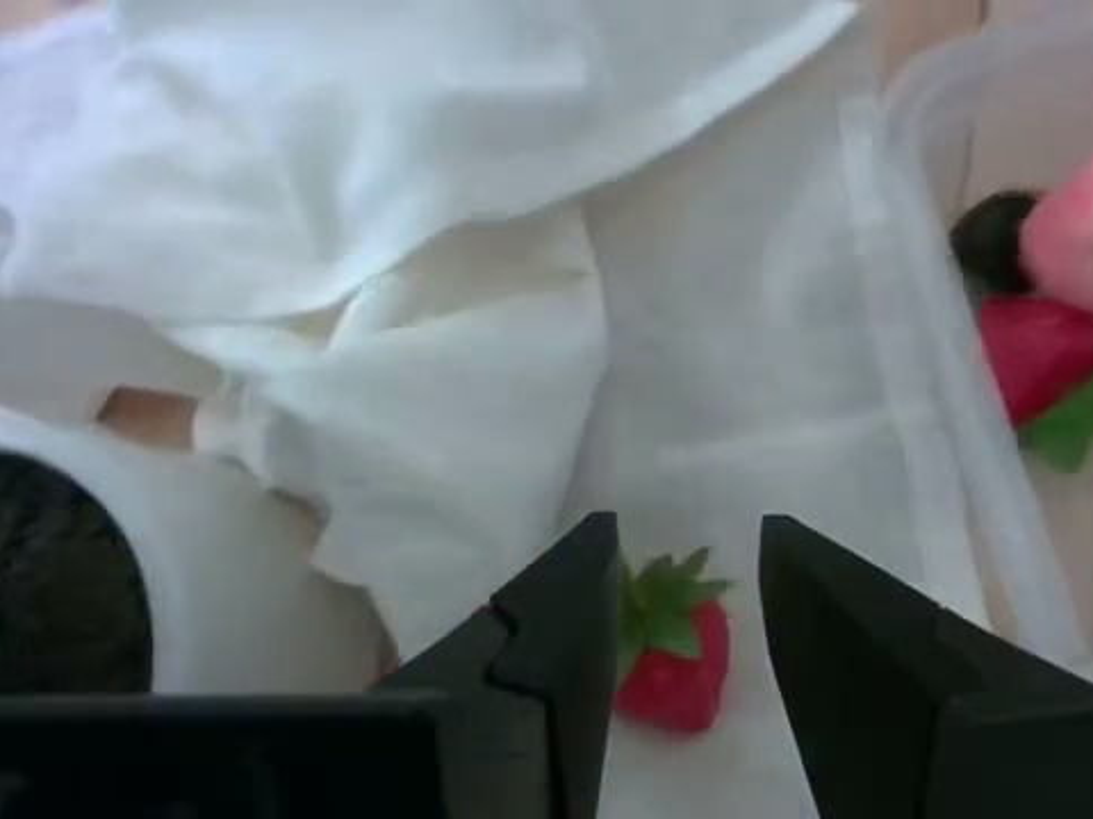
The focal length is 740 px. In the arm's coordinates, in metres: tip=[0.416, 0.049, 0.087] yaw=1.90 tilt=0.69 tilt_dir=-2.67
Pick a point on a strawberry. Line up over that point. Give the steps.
Strawberry: at (672, 660)
Where the gripper would land: (701, 587)
Gap right in the image ≈ -0.006 m
Gap up in the image ≈ -0.016 m
Image right, in the arm's axes = (cos(yaw), sin(yaw)) = (cos(1.90), sin(1.90)) = (-0.323, 0.946)
Image up, in the arm's axes = (-sin(yaw), cos(yaw)) = (-0.946, -0.323)
Move = gap right × image right + gap up × image up = -0.006 × (-0.323, 0.946) + (-0.016) × (-0.946, -0.323) = (0.017, -0.001) m
New position = tip + move = (0.416, 0.049) + (0.017, -0.001) = (0.433, 0.048) m
Length of the move = √(0.017² + (-0.001)²) = 0.017 m
Lined up before moving (within 0.02 m)? 0.017 < 0.02, so yes
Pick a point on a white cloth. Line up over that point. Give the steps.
White cloth: at (413, 251)
Where the gripper would land: (701, 587)
Gap right in the image ≈ -0.056 m
Gap up in the image ≈ 0.066 m
Image right, in the arm's axes = (cos(yaw), sin(yaw)) = (cos(1.90), sin(1.90)) = (-0.323, 0.946)
Image up, in the arm's axes = (-sin(yaw), cos(yaw)) = (-0.946, -0.323)
Move = gap right × image right + gap up × image up = -0.056 × (-0.323, 0.946) + 0.066 × (-0.946, -0.323) = (-0.044, -0.074) m
New position = tip + move = (0.416, 0.049) + (-0.044, -0.074) = (0.372, -0.025) m
Length of the move = √((-0.044)² + (-0.074)²) = 0.086 m
Lined up before moving (within 0.02 m)? 0.086 ≥ 0.02, so no
